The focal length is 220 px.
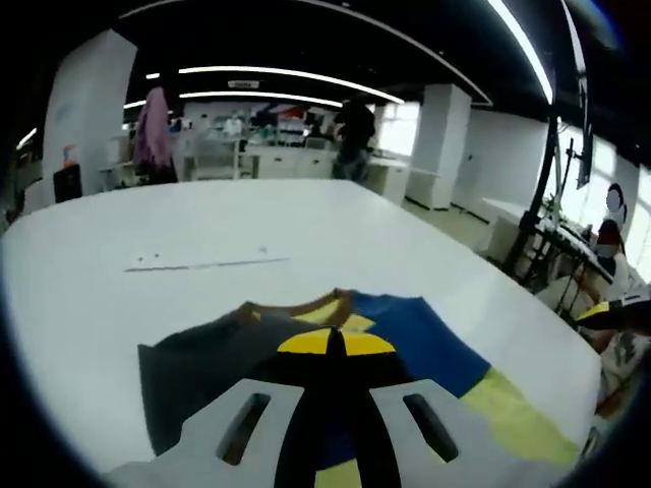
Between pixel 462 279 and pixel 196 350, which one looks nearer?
pixel 196 350

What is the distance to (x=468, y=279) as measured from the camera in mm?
362

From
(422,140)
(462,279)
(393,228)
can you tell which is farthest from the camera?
(422,140)

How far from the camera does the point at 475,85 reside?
2.582 metres

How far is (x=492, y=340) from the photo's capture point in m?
0.219

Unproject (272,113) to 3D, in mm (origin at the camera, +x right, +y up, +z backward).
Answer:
(-1742, 3511, -5117)

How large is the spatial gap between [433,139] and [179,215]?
13.948ft

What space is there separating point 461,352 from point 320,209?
48.0 centimetres

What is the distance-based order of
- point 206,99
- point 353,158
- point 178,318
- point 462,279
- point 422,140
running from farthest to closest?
point 206,99 → point 422,140 → point 353,158 → point 462,279 → point 178,318

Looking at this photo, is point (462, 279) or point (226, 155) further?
point (226, 155)

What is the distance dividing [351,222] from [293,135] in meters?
5.493

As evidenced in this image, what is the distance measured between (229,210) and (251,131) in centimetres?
575.2

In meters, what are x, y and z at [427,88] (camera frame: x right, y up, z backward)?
(1.916, 3.096, -3.351)

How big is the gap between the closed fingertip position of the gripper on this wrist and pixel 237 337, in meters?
0.127

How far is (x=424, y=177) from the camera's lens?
3.539 meters

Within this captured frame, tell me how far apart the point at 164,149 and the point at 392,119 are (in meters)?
5.500

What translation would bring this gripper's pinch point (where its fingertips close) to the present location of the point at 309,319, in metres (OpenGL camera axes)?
(-0.026, -0.040, -0.108)

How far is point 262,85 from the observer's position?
188.51 inches

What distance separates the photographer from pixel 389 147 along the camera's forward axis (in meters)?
5.223

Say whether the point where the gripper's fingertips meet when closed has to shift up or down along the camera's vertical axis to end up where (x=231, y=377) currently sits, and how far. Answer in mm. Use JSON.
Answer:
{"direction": "down", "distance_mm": 72}

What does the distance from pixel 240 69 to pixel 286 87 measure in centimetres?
201.4

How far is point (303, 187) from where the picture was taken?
0.774 meters

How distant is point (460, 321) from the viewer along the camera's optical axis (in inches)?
10.07

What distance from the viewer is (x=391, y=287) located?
12.46 inches

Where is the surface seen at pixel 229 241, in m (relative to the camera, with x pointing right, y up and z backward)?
(-0.194, -0.004, -0.366)

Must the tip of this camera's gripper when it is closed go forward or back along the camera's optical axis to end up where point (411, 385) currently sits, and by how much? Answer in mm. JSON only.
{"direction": "back", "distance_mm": 68}

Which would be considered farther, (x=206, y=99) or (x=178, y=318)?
(x=206, y=99)
